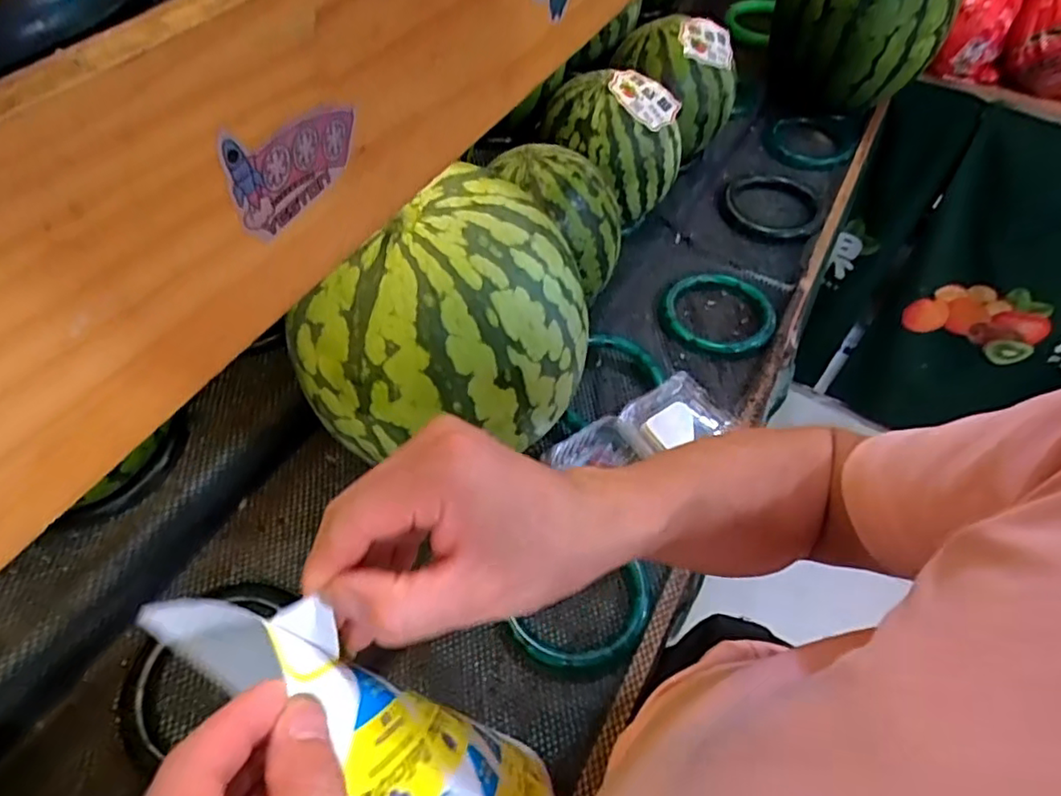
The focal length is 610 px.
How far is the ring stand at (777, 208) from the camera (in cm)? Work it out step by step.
Opposite edges: (720, 208), (820, 208)
Physical size ≈ 15.2 cm
Size in pixels = 820 − 720 = 100 px
Depth = focal length × physical size ÷ size in pixels = 610 × 15.2 ÷ 100 = 92.7 cm
